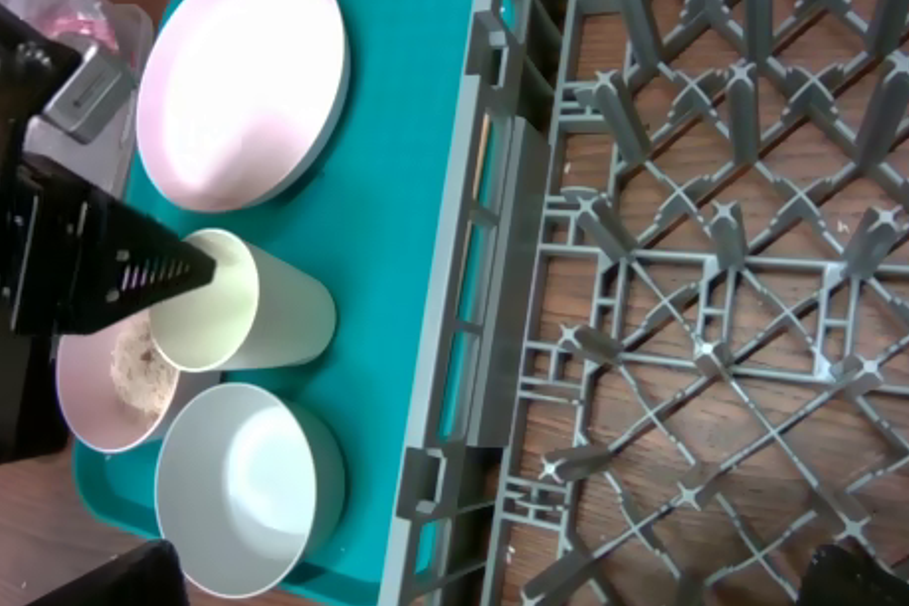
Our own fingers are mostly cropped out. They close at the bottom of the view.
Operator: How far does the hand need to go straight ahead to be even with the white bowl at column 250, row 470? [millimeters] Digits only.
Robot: 270
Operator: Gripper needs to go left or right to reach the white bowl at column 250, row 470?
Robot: left
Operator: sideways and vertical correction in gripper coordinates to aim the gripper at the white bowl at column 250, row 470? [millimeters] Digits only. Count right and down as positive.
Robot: (-156, 177)
